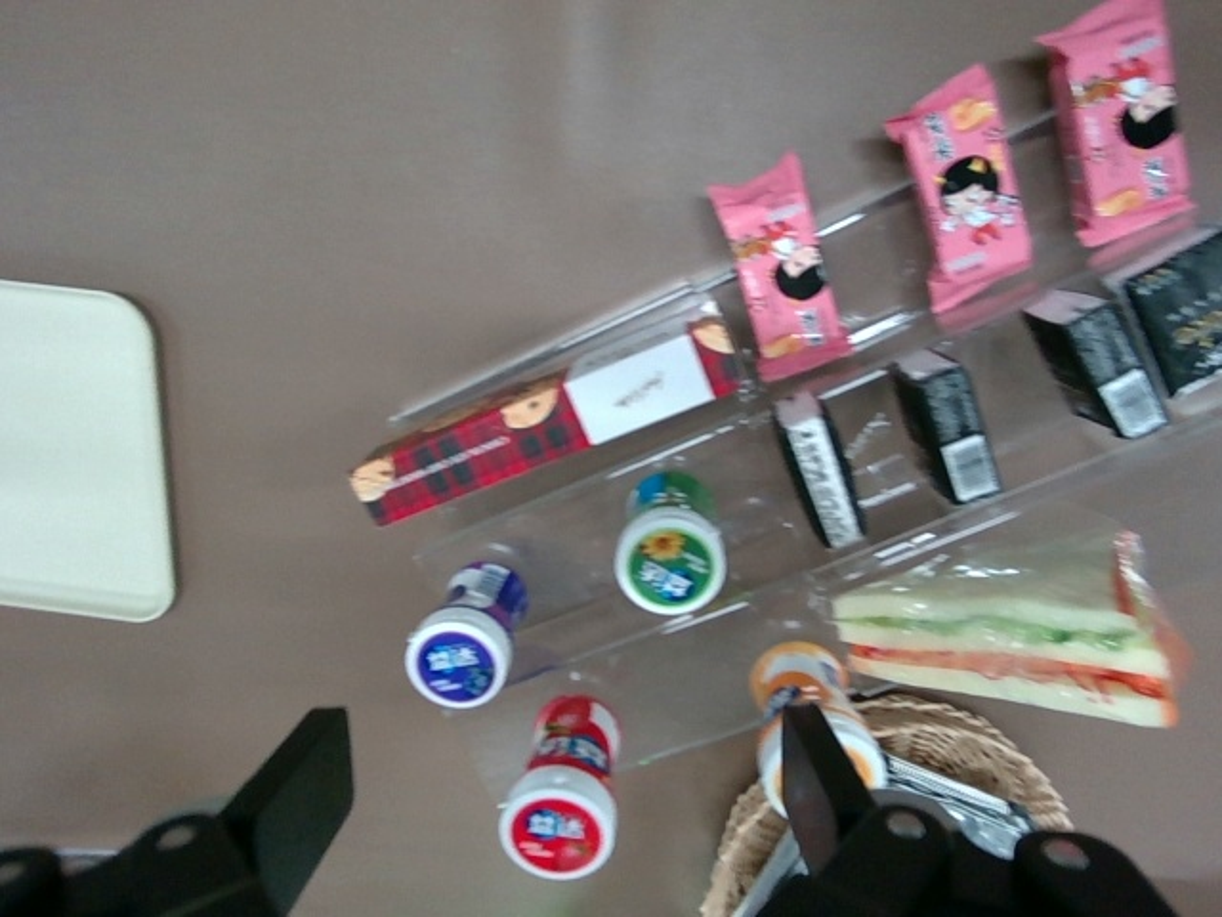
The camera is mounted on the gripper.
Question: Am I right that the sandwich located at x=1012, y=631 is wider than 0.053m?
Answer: Yes.

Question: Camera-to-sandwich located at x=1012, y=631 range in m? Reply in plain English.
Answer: I'd estimate 0.318m.

